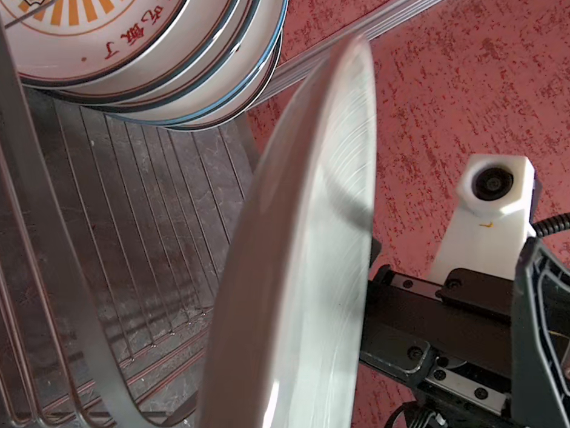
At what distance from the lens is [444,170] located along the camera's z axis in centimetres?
77.2

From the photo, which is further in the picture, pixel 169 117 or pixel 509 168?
pixel 169 117

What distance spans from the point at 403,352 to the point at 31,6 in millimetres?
296

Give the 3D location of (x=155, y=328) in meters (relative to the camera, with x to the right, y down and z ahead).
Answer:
(-0.117, 0.096, 0.346)

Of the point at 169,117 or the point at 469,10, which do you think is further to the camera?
the point at 469,10

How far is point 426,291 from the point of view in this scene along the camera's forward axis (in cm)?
26.1

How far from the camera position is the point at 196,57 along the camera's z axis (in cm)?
25.5

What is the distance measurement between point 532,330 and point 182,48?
222 millimetres

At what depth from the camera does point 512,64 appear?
0.773 m

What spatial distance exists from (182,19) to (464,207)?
206 millimetres

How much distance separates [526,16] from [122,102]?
757 millimetres

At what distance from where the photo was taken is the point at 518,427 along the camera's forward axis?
194 millimetres

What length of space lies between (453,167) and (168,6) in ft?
2.070

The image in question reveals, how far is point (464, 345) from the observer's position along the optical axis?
0.229 m

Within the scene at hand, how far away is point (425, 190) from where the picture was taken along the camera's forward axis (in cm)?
77.5

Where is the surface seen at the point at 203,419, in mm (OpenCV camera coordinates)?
(-14, 33, 68)

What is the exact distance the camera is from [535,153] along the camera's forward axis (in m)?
0.736

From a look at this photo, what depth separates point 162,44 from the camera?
244mm

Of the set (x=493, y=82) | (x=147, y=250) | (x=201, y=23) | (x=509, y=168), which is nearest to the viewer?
(x=201, y=23)

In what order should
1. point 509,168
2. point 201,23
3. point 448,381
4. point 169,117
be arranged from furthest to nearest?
point 169,117 → point 509,168 → point 201,23 → point 448,381

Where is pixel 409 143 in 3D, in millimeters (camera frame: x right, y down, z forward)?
(212, -116, 799)

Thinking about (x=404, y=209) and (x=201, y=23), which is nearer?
(x=201, y=23)

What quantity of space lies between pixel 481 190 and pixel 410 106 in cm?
56.8
